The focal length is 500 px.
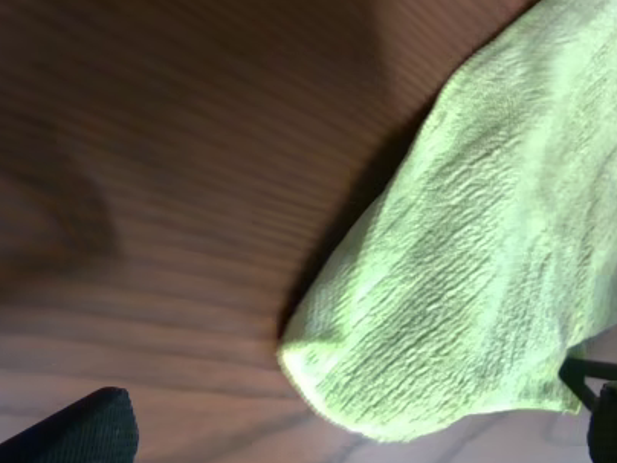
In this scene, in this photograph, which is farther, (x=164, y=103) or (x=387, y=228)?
(x=387, y=228)

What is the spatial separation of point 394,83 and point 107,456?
14.3 centimetres

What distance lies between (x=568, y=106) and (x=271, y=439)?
0.210 meters

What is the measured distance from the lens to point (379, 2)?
0.540 feet

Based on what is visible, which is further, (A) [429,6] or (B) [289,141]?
(A) [429,6]

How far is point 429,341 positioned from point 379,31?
0.114 metres

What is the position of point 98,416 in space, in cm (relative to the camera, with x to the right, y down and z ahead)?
(-3.7, 3.3, 9.2)

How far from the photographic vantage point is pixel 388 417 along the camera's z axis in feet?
0.590

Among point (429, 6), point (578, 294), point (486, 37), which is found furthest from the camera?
point (578, 294)

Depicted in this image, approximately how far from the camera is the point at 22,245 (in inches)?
4.65

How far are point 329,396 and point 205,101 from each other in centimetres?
10.4

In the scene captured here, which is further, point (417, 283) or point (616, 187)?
point (616, 187)

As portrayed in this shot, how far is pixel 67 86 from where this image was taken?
0.382ft

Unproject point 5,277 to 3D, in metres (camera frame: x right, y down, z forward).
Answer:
(-0.068, 0.010, 0.117)

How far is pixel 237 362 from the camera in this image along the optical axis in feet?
0.533

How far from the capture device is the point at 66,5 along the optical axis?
113 millimetres

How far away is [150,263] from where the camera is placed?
13.7 cm

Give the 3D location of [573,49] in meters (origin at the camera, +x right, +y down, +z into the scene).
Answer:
(0.128, -0.088, 0.227)

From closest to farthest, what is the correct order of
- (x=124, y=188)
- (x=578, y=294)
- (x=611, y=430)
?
(x=611, y=430) < (x=124, y=188) < (x=578, y=294)

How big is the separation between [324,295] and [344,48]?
8.1cm

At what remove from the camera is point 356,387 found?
174 millimetres

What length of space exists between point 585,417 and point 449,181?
326 millimetres

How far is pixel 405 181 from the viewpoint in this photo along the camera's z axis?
0.180 m
